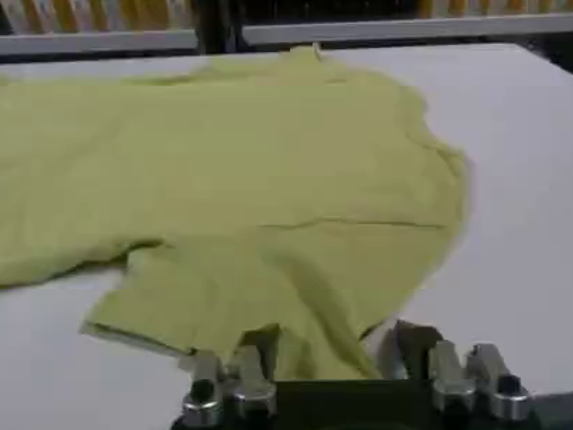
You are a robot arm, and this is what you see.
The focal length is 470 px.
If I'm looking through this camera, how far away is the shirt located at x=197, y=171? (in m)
It's about 0.388 m away.
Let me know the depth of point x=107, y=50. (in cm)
116.5 cm.
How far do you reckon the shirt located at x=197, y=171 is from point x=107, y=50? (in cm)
It's about 92.1 cm.
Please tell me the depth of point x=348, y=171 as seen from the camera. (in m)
Roughly 0.376 m.
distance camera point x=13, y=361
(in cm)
Maybe 23.4 cm.
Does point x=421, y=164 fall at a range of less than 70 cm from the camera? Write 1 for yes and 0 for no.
1
